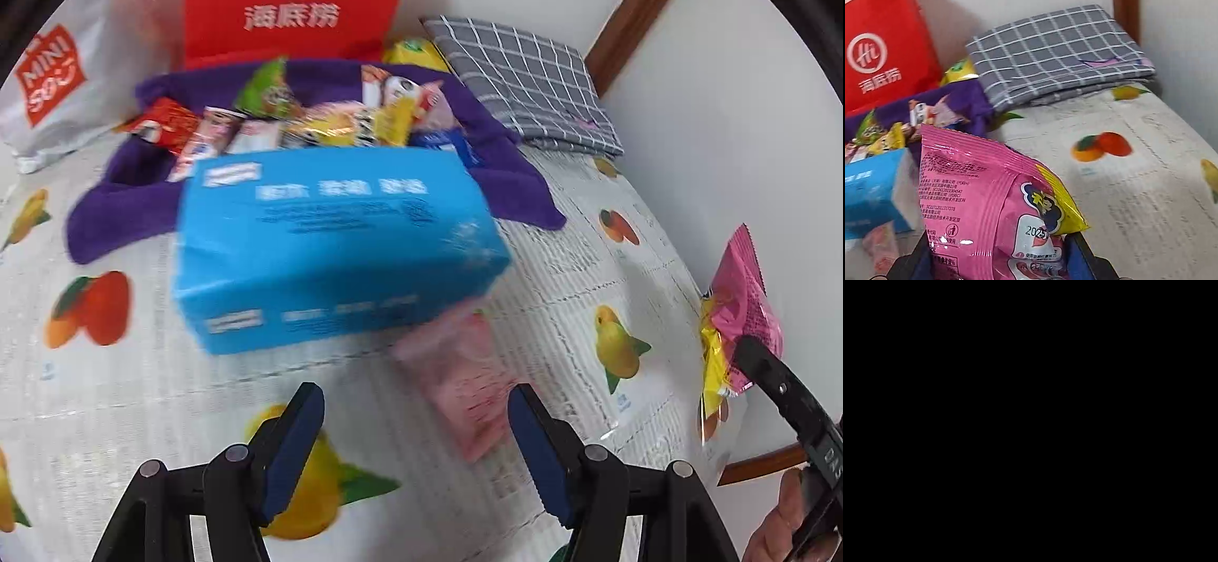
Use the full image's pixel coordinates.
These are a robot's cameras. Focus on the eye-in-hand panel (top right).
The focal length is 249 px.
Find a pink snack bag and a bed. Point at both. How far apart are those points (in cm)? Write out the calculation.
Pink snack bag: at (993, 219), depth: about 9.4 cm
Bed: at (1179, 211), depth: about 20.9 cm
Gap in the image plane: about 18.8 cm
Depth gap = 20.9 - 9.4 = 11.5 cm
Straight-line distance = sqrt(gap in the image plane^2 + depth gap^2) = sqrt(18.8^2 + 11.5^2) = 22.0 cm
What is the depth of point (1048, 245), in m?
0.094
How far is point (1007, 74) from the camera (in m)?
0.417
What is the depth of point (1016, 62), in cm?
44.1
